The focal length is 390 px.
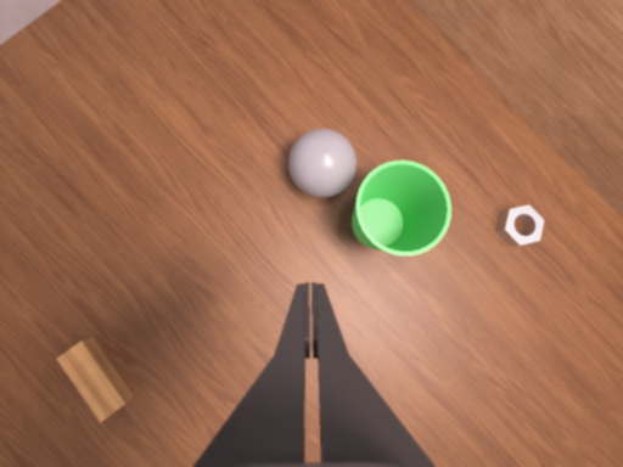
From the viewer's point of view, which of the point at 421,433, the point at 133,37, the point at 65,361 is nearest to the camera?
the point at 65,361

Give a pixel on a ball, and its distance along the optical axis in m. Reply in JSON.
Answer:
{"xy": [323, 163], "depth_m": 0.349}

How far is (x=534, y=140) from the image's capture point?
17.30 inches

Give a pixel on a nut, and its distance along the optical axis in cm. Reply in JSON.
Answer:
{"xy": [528, 224], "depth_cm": 41.7}

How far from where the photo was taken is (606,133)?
71.3 cm

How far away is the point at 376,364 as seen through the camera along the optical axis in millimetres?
396

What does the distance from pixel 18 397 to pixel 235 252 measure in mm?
243

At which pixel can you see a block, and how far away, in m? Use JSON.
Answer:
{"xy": [95, 378], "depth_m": 0.354}

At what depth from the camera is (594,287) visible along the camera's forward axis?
0.423 metres

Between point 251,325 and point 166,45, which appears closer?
point 251,325

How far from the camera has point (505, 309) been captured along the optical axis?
0.413 meters

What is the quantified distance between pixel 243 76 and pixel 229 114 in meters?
0.047

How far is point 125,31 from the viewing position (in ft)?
1.373

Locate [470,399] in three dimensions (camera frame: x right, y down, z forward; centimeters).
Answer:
(16.4, 17.1, 39.8)

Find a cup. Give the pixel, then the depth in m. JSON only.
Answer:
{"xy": [402, 209], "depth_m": 0.407}

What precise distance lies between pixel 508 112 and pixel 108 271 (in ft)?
1.529

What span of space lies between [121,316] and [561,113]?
0.837 m

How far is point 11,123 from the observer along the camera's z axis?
1.303 feet

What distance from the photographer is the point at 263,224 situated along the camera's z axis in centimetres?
40.4

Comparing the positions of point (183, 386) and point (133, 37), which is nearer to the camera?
point (183, 386)

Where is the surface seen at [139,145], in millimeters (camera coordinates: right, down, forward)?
(-180, -92, 404)
